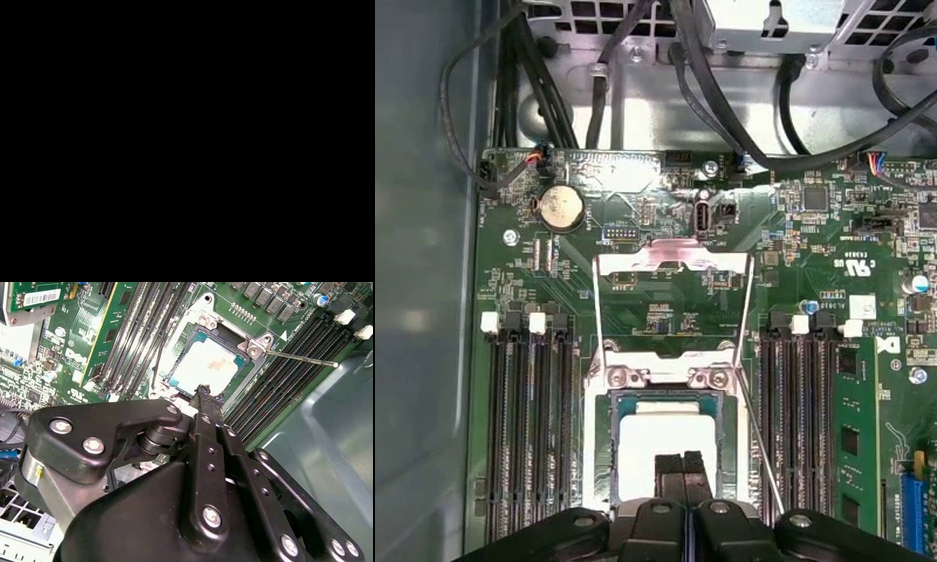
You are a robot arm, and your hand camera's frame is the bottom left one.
| the spot at pixel (17, 420) ↔ the cpu at (204, 369) distance (cm) | 20 |
| straight-line distance the spot at pixel (56, 426) to the spot at pixel (258, 296) (cm) | 16 |
| less depth (the spot at pixel (188, 482) vs the cpu at (204, 369)) | spot at pixel (188, 482) |
| foreground pick, the spot at pixel (17, 420) vs the spot at pixel (107, 329) | spot at pixel (107, 329) |
